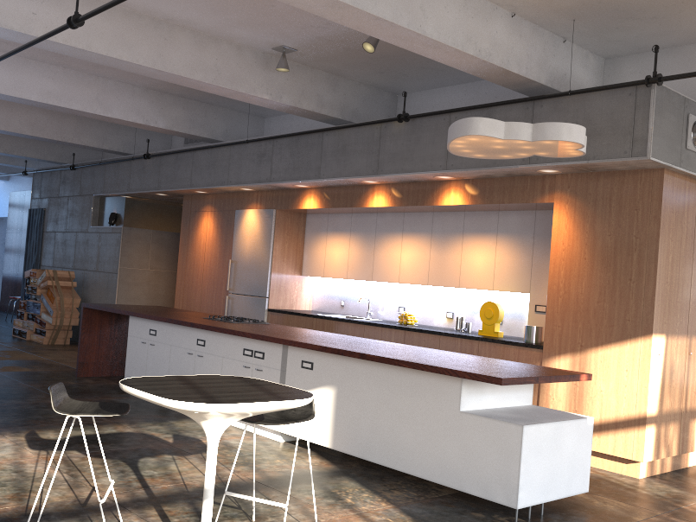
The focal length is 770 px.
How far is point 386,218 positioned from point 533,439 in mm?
5115

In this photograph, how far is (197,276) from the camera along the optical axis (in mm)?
12118

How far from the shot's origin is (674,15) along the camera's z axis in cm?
645

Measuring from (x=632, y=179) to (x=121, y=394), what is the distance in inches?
236

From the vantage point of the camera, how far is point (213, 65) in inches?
317

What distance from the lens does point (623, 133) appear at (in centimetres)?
643

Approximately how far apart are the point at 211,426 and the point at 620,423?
4.39 meters

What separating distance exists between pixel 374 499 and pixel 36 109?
981 cm

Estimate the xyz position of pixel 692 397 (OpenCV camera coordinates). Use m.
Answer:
(3.25, 1.28, 7.20)

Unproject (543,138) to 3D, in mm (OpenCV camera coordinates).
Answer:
(1420, -889, 5570)

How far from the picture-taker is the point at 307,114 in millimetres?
9180

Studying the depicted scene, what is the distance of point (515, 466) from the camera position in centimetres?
506

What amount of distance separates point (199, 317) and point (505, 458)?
4679 millimetres

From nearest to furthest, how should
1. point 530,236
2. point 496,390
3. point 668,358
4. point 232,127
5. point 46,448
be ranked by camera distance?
1. point 496,390
2. point 46,448
3. point 668,358
4. point 530,236
5. point 232,127

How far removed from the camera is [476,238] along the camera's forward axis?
879 centimetres

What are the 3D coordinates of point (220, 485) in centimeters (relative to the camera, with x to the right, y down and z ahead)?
(-90, 159, 543)

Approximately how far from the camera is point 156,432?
22.9 feet

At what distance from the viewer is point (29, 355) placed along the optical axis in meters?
11.7

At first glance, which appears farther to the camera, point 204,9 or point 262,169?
point 262,169

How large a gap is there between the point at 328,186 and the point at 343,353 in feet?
13.3

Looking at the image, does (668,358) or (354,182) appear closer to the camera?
(668,358)

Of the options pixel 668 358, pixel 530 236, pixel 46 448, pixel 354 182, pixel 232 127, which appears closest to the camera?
pixel 46 448

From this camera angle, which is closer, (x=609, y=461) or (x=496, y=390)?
(x=496, y=390)
